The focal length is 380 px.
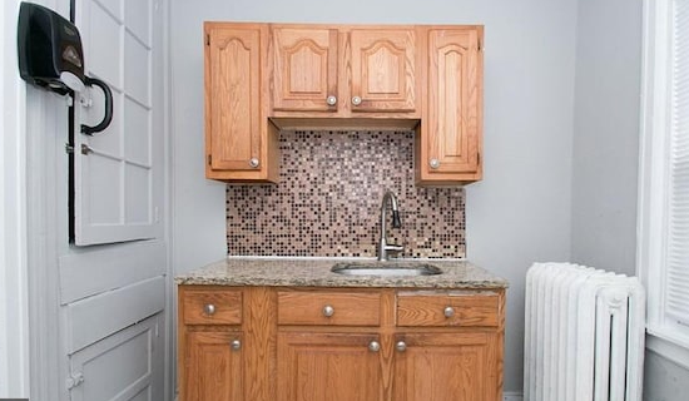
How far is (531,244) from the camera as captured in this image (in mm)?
2200

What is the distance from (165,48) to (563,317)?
2375 millimetres

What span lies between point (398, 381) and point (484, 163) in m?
1.28

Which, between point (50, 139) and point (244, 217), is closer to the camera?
point (50, 139)

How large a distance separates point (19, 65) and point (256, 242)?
132 cm

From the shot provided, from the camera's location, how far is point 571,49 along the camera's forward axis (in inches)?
84.3

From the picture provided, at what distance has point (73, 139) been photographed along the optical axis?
1401 mm

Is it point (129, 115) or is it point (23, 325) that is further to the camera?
point (129, 115)

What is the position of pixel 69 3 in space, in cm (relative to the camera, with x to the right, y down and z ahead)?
(-98, -71, 137)

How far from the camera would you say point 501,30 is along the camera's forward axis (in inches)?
84.9

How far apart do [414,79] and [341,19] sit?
2.25 ft

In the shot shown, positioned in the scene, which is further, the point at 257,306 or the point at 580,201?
the point at 580,201

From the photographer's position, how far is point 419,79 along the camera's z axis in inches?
71.0

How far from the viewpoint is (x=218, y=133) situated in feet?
6.02

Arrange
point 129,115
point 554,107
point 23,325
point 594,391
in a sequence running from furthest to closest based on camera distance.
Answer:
point 554,107 > point 129,115 > point 594,391 > point 23,325

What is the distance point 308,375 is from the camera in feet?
5.25

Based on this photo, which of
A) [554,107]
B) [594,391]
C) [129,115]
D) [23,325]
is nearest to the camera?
[23,325]

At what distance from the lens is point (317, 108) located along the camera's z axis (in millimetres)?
1825

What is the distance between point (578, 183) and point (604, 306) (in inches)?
35.0

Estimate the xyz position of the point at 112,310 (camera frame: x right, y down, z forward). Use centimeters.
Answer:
(-97, 46, 163)

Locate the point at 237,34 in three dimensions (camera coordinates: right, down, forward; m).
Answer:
(-0.51, -0.79, 1.81)

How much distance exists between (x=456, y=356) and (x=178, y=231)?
1636 mm

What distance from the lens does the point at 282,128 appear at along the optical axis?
215cm
